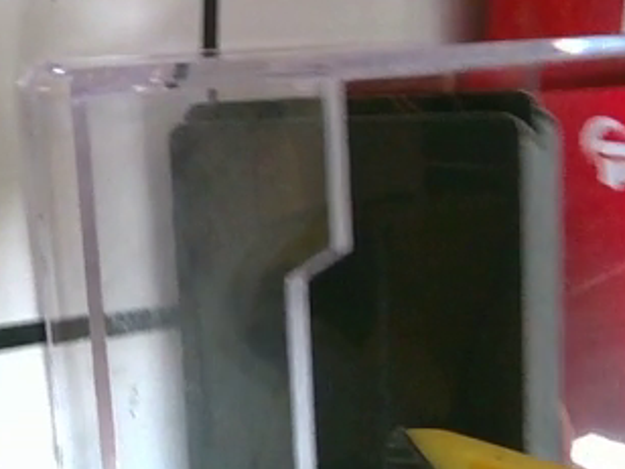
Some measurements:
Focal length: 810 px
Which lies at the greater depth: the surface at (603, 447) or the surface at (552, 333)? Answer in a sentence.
As for the surface at (603, 447) and the surface at (552, 333), the farther away is the surface at (603, 447).
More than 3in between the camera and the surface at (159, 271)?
Yes.
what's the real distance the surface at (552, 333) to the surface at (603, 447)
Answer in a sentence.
The distance from the surface at (552, 333) to the surface at (603, 447) is 1.3in.
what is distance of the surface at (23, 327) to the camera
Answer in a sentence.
The camera is separated from the surface at (23, 327) by 4.7in.
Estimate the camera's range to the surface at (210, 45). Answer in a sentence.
From the lens, the surface at (210, 45) is about 5.5in away.
